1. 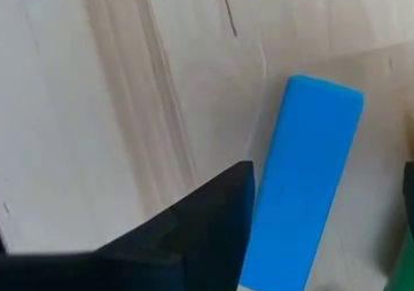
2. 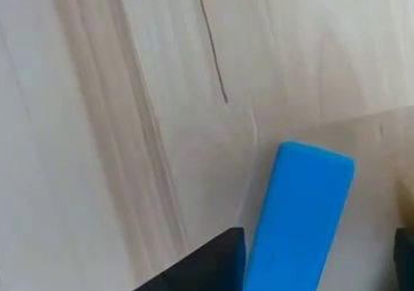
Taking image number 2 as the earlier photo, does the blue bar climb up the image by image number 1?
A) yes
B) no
A)
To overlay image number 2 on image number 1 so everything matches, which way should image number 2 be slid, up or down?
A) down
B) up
B)
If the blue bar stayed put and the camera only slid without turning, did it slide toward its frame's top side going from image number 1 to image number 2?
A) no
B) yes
B)
